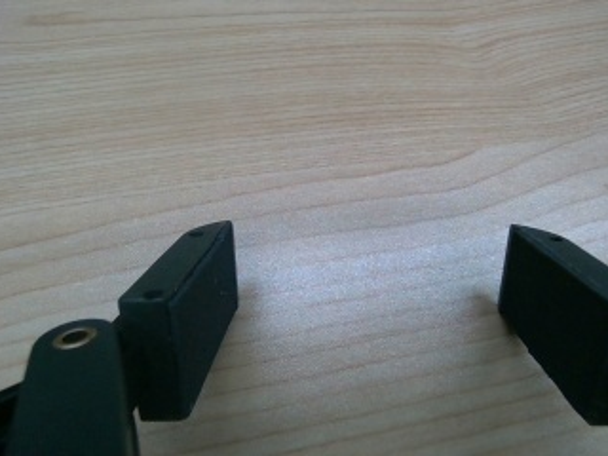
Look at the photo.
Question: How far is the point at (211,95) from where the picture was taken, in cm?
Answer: Close to 14.5 cm.

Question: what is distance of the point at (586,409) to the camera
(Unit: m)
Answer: About 0.066 m from the camera.

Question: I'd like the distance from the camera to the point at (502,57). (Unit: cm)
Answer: Maybe 14.9 cm.

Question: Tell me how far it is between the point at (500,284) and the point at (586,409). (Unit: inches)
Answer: The distance is about 1.7 in.

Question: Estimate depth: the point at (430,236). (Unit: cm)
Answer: The depth is 11.5 cm.

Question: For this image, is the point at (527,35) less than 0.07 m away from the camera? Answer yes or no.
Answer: No

